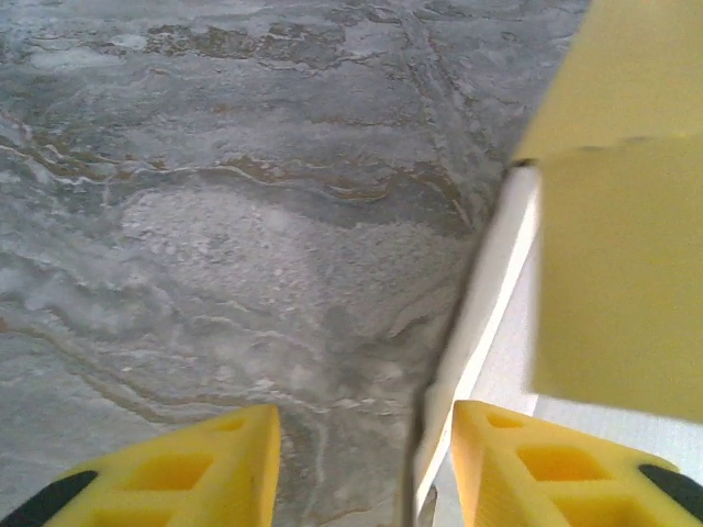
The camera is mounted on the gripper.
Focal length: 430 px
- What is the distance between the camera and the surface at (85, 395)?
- Approx. 14.8 centimeters
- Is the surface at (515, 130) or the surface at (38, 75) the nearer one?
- The surface at (38, 75)
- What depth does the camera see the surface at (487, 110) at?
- Approx. 28.1 centimeters
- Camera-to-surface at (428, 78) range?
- Approx. 28.2 centimeters
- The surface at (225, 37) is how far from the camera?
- Approx. 25.3 centimeters
